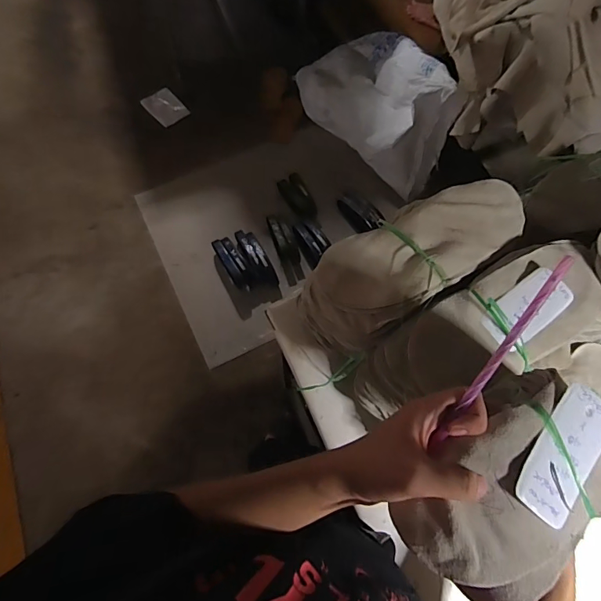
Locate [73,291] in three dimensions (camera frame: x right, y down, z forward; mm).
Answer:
(-930, -37, 1682)

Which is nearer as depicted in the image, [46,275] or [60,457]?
[60,457]

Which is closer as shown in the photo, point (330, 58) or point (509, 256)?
point (509, 256)

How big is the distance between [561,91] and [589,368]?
894 millimetres

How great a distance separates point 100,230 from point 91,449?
2.948 feet

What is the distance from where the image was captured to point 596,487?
31.5 centimetres

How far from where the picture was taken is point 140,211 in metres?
1.76

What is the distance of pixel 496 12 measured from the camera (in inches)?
46.64

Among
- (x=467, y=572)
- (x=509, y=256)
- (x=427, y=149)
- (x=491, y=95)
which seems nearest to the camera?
(x=467, y=572)

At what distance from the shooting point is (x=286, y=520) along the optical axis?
0.35 metres

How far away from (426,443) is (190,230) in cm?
154.9

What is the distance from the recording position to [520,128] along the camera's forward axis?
45.67 inches

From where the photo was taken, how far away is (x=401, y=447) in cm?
30.3

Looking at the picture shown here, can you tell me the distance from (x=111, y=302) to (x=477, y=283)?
1508mm

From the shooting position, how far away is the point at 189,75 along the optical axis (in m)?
2.02

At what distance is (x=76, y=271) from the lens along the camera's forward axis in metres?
1.72

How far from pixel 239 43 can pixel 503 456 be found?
2436 millimetres

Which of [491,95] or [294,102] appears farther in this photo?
[294,102]

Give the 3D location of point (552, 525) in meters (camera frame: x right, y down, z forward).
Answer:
(0.185, 0.166, 0.301)

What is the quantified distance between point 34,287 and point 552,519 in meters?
1.90

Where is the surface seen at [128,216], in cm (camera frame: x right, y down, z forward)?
(-73.7, -35.9, 175.7)

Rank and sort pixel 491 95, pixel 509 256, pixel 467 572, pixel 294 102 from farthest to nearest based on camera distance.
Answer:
pixel 294 102, pixel 491 95, pixel 509 256, pixel 467 572

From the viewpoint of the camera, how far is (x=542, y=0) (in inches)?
43.00
